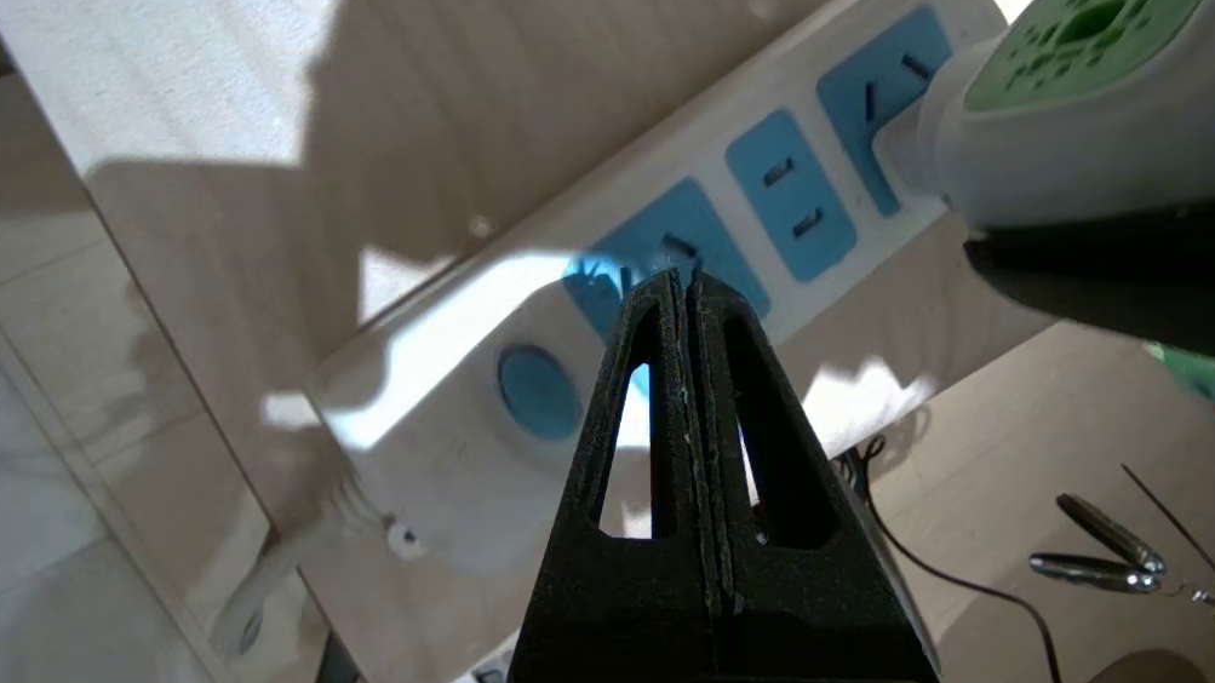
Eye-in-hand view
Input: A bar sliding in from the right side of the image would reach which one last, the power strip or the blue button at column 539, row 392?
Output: the blue button
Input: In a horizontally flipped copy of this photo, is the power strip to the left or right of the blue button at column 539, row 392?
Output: left
